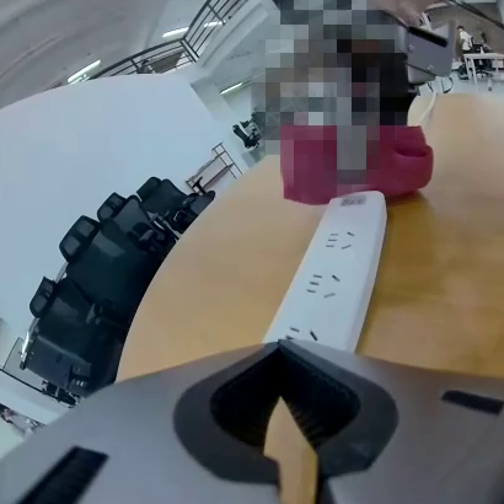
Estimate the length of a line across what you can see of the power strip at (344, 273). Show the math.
Real size ≈ 5.8 cm
Opposite edges: (302, 260), (373, 282)
Apparent size = √((373 - 302)² + (282 - 260)²) = 74 px
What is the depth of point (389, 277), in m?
0.132
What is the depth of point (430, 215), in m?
0.143
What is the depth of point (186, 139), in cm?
202.8
